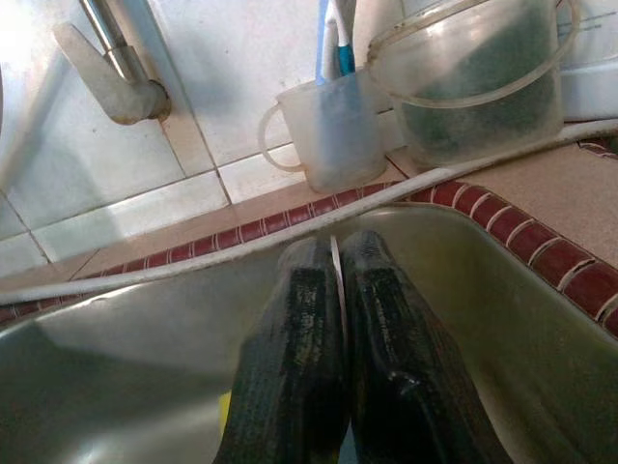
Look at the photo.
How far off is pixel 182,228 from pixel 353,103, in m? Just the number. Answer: 0.183
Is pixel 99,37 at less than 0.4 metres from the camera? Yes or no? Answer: yes
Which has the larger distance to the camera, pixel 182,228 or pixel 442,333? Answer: pixel 182,228
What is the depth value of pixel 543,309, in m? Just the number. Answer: 0.157
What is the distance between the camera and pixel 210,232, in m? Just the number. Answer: 0.318
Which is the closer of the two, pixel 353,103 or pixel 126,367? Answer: pixel 353,103
